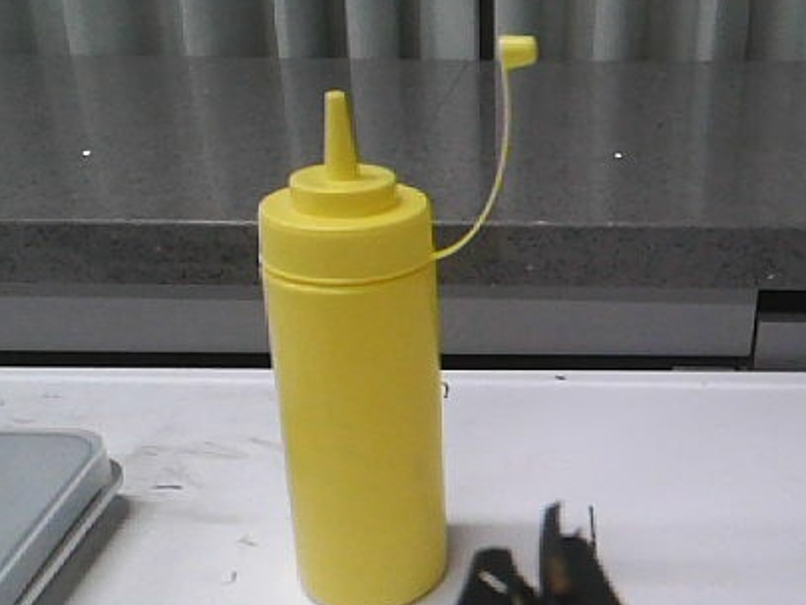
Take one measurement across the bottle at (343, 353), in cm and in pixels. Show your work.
Real size ≈ 5.9 cm
Opposite edges: (273, 358), (437, 347)
Size in pixels = √((437 - 273)² + (358 - 347)²) = 164 px
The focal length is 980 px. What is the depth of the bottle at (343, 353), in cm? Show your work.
Distance from the camera = focal length · real size / size in pixels = 980 · 5.9 / 164 = 35.3 cm
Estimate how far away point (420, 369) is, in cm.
35.8
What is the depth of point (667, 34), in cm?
113.4
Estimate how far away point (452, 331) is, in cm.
60.1
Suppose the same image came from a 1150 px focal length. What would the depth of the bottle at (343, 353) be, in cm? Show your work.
Distance from the camera = focal length · real size / size in pixels = 1150 · 5.9 / 164 = 41.4 cm
